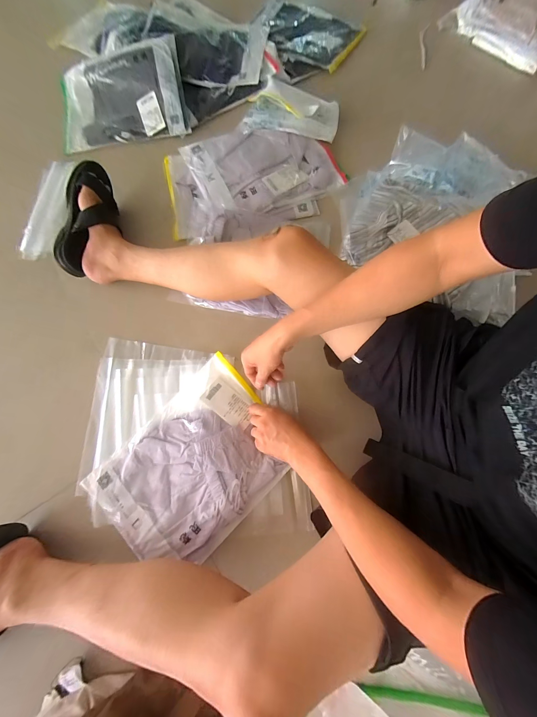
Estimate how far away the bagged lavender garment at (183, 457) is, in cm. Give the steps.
Edges: (238, 373), (93, 518)
Actual size ≈ 43.1 cm
Size in pixels = √((238 − 93)² + (518 − 373)²) = 205 px
Focal length ≈ 260 px
Distance = focal length × actual size ÷ size in pixels = 260 × 43.1 ÷ 205 = 54.7 cm
